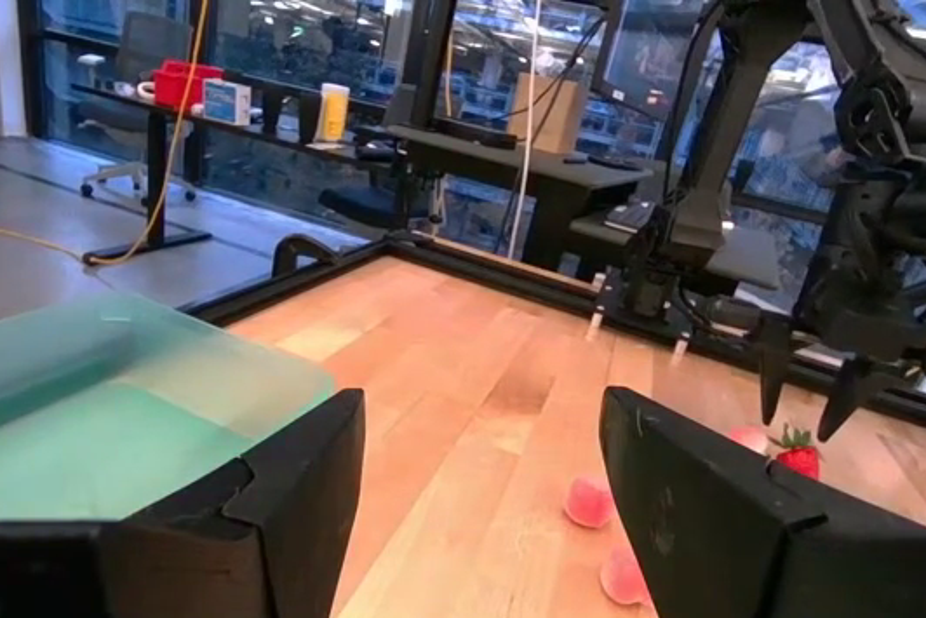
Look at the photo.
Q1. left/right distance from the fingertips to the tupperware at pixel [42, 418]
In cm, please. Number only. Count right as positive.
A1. -25.3

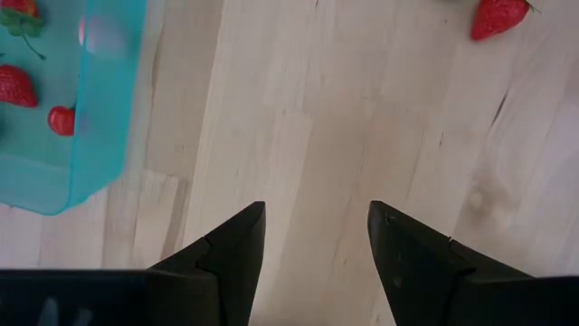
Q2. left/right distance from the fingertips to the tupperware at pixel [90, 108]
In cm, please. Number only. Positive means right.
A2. -15.4

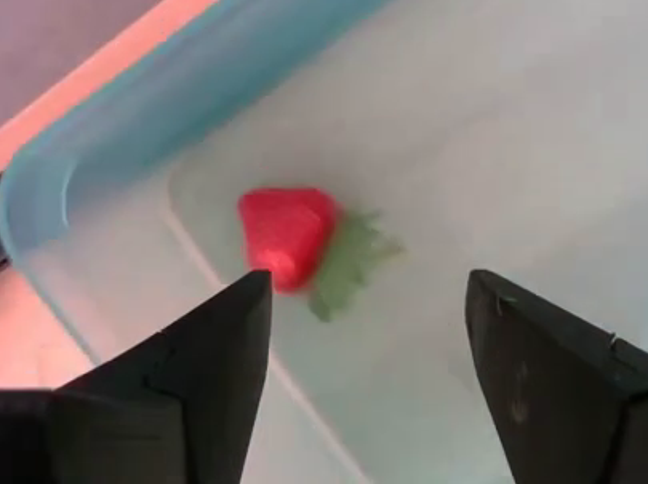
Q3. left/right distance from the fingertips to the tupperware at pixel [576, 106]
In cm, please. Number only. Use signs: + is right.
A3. 7.0

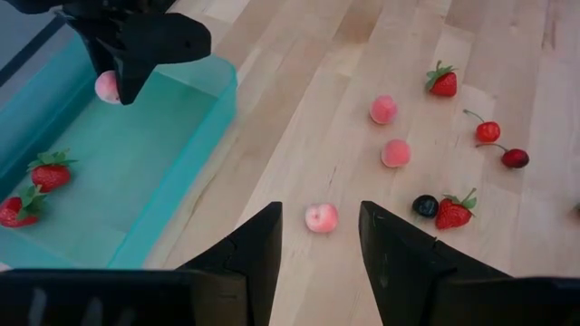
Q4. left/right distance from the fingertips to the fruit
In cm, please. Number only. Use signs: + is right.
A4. -19.5

